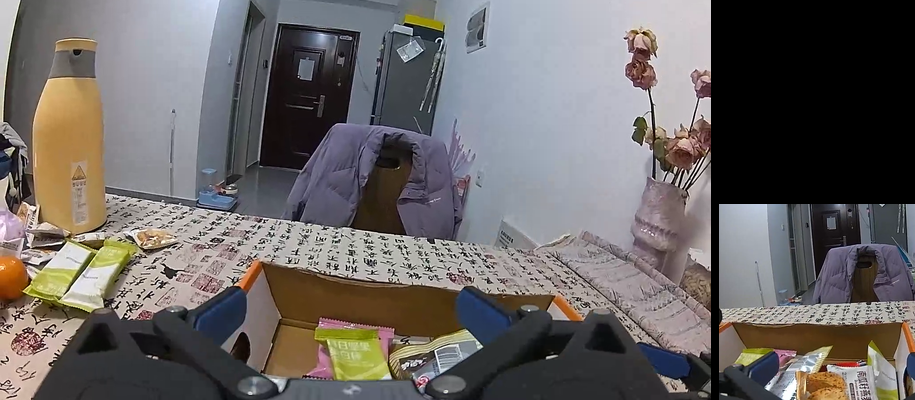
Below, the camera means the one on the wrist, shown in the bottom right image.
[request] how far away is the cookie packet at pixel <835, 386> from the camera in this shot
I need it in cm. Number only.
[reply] 17.0
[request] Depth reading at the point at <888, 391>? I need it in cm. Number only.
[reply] 19.3
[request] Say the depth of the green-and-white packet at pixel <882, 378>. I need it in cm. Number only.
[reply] 21.0
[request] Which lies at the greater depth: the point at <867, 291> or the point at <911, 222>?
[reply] point at <911, 222>
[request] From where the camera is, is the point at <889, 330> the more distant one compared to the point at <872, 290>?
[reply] no
